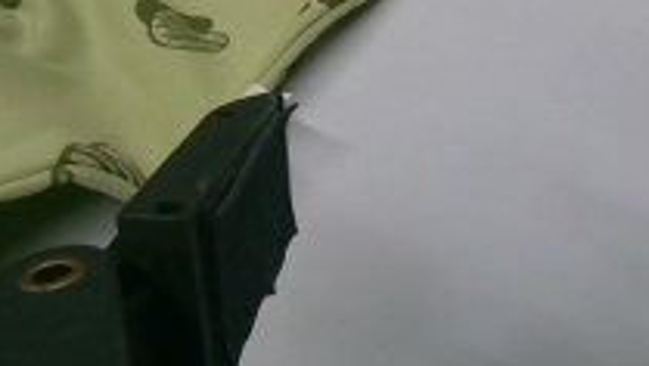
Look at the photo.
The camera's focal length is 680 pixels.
Prompt: How much is the distance from point (x=38, y=299) to the table seen at (x=582, y=60)? Use inches. No need to be exact.
Response: 6

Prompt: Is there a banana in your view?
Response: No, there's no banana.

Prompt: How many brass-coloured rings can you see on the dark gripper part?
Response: I can see one brass-coloured ring.

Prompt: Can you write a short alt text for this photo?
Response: A dark gripper reaches beside a patterned green cloth lying on a plain pale surface.

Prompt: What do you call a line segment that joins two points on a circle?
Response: A line segment joining two points on a circle is called a chord.

Prompt: From this vantage point, how far off is point (x=38, y=299)? Use inches. No need to be exact.
Response: 3

